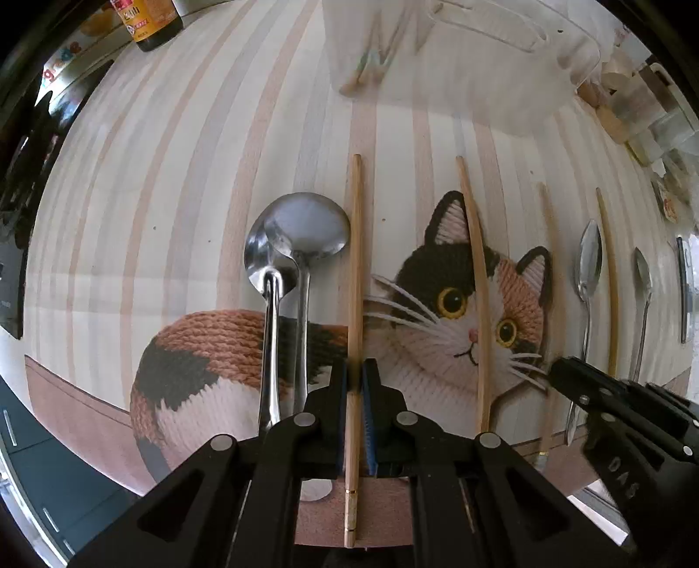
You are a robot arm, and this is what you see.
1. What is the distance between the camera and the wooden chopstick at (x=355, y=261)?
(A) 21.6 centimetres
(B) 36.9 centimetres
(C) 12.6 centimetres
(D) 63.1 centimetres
(C)
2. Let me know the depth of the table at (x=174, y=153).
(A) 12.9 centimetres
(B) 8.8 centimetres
(A)
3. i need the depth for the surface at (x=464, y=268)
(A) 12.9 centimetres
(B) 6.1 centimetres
(A)
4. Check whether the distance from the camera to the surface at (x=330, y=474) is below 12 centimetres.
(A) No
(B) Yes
(B)
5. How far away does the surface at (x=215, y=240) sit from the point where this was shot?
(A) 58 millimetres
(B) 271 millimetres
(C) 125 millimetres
(C)
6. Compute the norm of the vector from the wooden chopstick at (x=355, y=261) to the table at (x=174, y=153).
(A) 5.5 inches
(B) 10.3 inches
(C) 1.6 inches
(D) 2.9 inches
(A)
